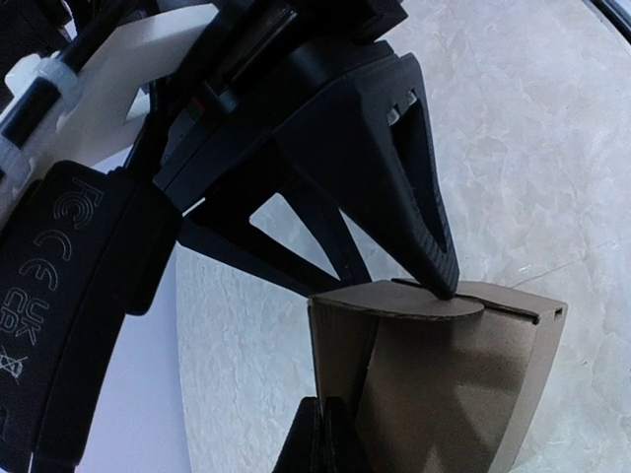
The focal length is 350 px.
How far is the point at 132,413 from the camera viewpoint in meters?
0.491

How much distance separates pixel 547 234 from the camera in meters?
0.175

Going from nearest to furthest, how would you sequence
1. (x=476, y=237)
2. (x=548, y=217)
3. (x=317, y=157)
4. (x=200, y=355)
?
(x=317, y=157) → (x=548, y=217) → (x=476, y=237) → (x=200, y=355)

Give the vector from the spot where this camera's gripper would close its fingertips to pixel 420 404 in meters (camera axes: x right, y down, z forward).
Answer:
(0.034, 0.007, 0.013)

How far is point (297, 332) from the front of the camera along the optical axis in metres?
0.334

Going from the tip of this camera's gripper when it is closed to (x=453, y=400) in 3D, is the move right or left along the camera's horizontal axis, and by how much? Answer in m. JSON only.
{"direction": "right", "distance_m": 0.044}

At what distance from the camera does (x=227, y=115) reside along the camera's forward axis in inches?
2.90

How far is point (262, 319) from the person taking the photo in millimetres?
382

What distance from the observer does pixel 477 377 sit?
3.86 inches

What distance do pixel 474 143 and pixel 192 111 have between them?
0.203 m

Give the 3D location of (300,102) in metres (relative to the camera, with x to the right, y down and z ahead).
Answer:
(-0.003, -0.026, 0.065)

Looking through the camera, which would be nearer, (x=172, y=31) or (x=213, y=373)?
(x=172, y=31)

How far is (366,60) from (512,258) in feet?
0.557

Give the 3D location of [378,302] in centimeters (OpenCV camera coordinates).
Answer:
(1.7, 1.8, 9.6)

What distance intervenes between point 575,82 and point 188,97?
22.5 centimetres

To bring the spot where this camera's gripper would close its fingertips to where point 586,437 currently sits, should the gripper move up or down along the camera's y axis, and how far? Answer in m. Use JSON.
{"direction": "down", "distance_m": 0.061}

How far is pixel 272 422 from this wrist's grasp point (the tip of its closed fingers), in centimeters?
29.5

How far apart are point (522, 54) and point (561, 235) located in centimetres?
13.1

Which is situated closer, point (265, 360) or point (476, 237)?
point (476, 237)

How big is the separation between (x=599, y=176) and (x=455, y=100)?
0.123 meters

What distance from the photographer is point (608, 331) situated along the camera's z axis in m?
0.137

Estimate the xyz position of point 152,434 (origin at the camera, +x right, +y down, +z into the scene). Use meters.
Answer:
(-0.289, 0.346, 0.497)

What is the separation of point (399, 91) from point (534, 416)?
0.637ft

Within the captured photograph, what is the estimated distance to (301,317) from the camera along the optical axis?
0.332 meters

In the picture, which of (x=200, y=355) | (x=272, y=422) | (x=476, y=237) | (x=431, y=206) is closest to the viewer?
(x=431, y=206)

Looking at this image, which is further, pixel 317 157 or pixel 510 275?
pixel 510 275

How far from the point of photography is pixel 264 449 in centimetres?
34.5
